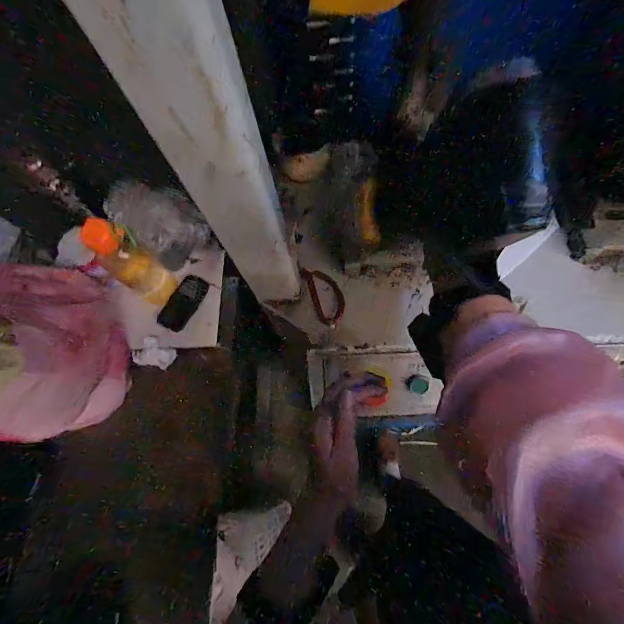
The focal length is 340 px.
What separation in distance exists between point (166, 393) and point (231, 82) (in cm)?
57.6

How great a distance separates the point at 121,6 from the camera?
0.556 feet

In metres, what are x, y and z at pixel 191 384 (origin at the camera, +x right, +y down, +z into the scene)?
(-0.227, 0.138, 0.666)

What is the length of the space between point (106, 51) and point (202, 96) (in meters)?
0.052

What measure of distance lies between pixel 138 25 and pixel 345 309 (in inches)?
16.04

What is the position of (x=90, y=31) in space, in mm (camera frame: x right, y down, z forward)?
(-117, -148, 182)

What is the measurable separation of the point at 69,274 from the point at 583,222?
0.867 m

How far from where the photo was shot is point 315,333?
21.01 inches

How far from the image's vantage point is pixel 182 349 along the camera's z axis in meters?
0.674

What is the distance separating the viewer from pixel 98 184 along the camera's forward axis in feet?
2.070

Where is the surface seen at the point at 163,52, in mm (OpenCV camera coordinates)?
(-83, -144, 190)

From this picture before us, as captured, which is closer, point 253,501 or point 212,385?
point 253,501

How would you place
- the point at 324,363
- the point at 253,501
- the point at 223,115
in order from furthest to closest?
the point at 253,501
the point at 324,363
the point at 223,115

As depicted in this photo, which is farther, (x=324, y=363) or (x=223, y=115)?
(x=324, y=363)

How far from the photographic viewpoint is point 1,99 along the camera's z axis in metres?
0.475

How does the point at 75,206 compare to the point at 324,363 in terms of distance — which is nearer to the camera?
the point at 324,363

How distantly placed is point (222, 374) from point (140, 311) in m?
0.196

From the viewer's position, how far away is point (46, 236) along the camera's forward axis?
604mm

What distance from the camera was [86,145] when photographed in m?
0.588

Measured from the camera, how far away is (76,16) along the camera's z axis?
17.5cm

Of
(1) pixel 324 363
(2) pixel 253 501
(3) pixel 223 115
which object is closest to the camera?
(3) pixel 223 115

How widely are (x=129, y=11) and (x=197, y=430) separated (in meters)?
0.617

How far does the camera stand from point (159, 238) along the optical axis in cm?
60.8
